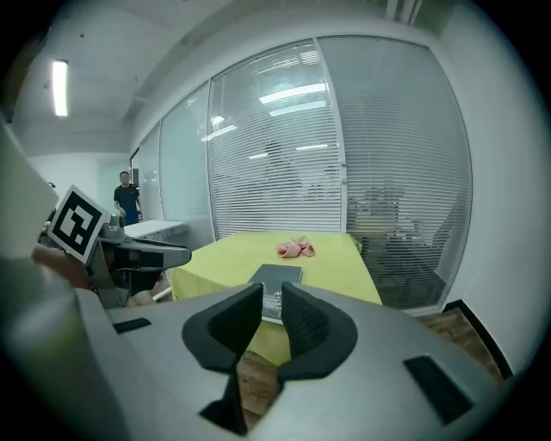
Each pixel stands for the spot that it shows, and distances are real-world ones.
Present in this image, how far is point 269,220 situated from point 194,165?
0.915 metres

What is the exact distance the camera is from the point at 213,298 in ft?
0.235

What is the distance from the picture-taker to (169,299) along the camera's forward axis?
1057 mm

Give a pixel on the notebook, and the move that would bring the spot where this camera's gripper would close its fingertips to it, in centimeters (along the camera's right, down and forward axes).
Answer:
(278,276), offset (1.4, 11.7, 25.2)

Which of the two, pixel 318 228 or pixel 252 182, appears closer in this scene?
pixel 318 228

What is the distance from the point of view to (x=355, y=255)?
0.457 metres

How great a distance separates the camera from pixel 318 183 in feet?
2.466

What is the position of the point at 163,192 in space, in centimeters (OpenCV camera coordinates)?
(-146.2, -33.5, 136.3)

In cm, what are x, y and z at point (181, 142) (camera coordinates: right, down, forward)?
(-102.9, -82.4, 111.4)

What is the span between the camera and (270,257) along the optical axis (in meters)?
0.513

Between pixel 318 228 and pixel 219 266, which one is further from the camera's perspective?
pixel 318 228

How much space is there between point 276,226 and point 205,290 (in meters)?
0.600

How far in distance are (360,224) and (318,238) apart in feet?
0.948

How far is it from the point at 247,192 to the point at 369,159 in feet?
2.715

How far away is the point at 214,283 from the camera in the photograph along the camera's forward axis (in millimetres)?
358

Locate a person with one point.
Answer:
(127,197)

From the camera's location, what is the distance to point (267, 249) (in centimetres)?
60.7

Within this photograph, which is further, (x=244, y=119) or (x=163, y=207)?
(x=163, y=207)

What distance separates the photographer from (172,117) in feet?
3.712
